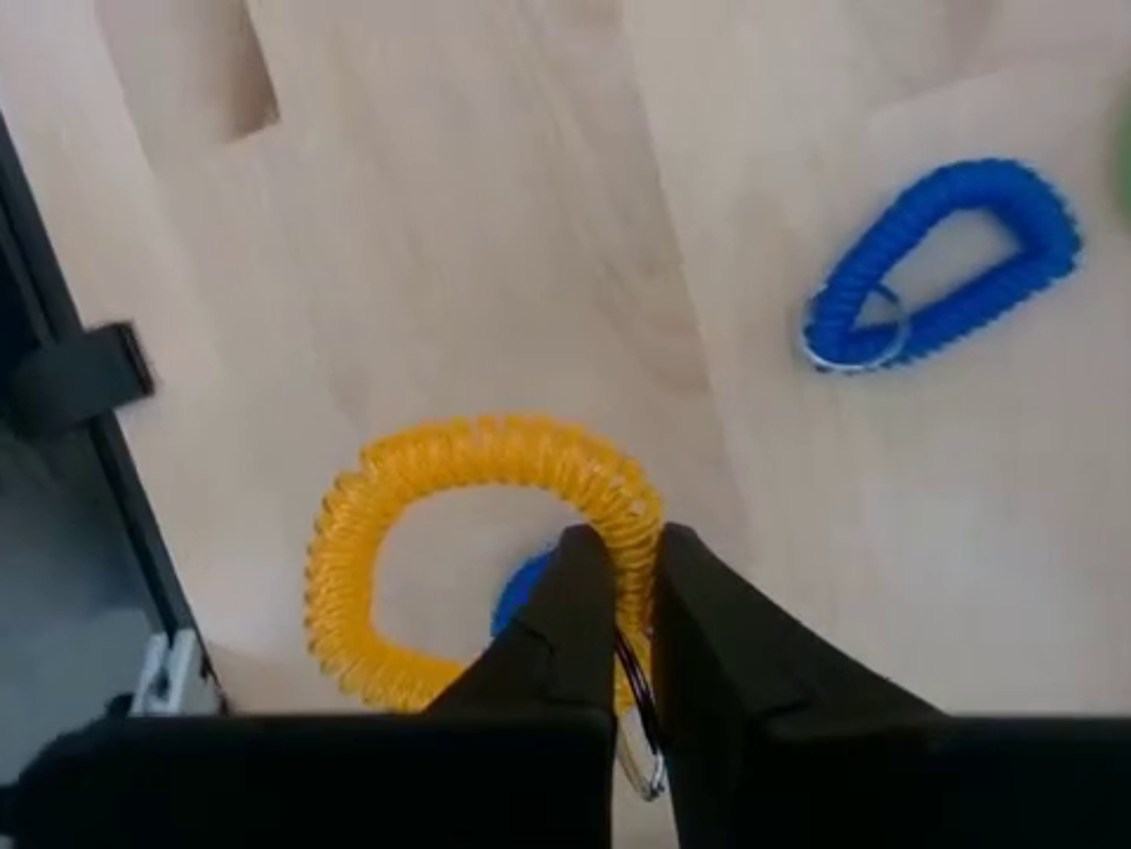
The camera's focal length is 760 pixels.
Turn the image upside down: which of the orange coil or the blue coiled plastic keychain would now appear lower? The blue coiled plastic keychain.
With only rightward moves allowed in the camera's view, which of the blue coiled plastic keychain or the orange coil should be moved to close the gap between them? The orange coil.
Which wording, farther from or closer to, turns 'the blue coiled plastic keychain is ___ the lens than the orange coil' into a correct statement? Farther from.
When the blue coiled plastic keychain is spotted after the orange coil during a straight side-to-side glance across the photo, toward which side, right or left, is the glance moving? Right.
First claim: the orange coil is not nearer the camera than the blue coiled plastic keychain. Second claim: the blue coiled plastic keychain is not nearer the camera than the orange coil. Which is mistaken, the first claim or the second claim? The first claim.
Taking image rows numbered from the bottom, is the row of the blue coiled plastic keychain minus the row of the orange coil positive or negative? Positive.
